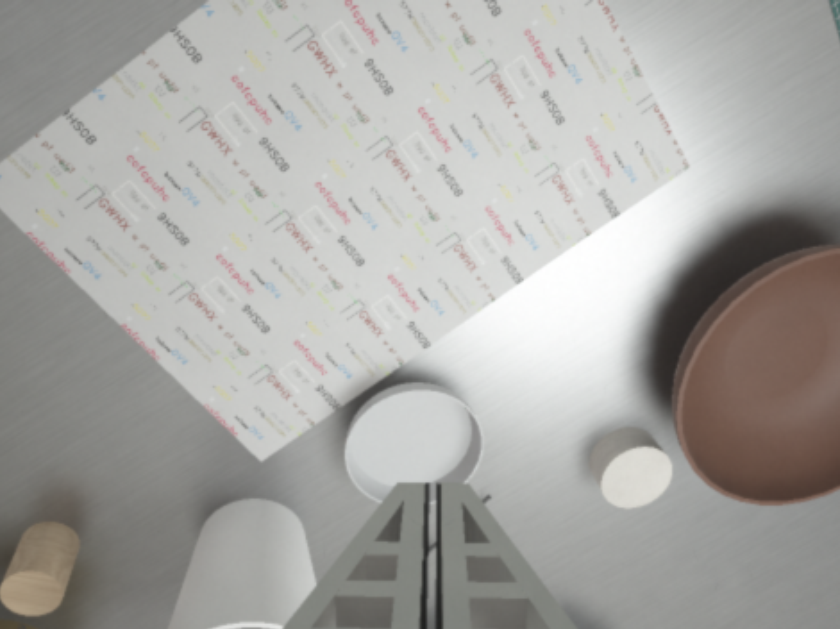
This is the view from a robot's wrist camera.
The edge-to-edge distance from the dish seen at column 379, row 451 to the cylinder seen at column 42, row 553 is 0.17 m.
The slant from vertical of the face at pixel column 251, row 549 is 7°.
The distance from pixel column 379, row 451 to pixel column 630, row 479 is 0.16 m.
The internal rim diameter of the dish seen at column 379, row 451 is 0.08 m.
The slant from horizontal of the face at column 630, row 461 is 1°.
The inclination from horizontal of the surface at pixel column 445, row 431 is 0°.
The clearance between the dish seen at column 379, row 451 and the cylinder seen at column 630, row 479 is 0.08 m.
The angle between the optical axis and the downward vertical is 27°.
